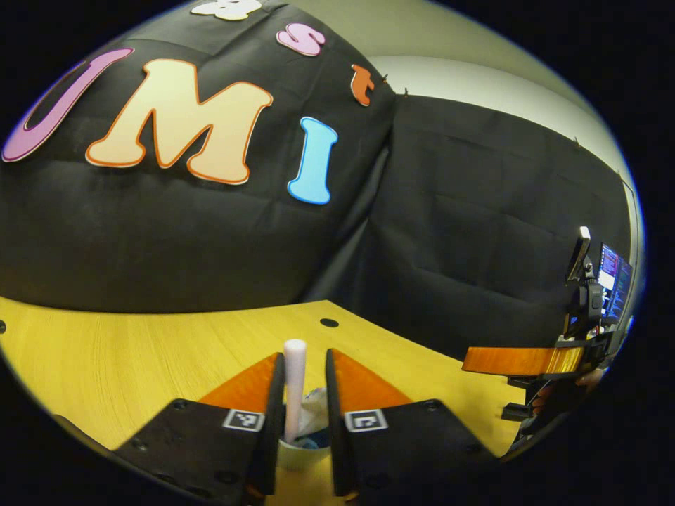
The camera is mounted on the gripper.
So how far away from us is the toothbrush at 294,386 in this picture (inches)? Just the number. 4.7
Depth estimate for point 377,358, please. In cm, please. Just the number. 44.6
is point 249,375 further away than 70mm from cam Yes
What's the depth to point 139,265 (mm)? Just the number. 303
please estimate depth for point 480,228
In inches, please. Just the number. 26.8
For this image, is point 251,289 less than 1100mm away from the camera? Yes
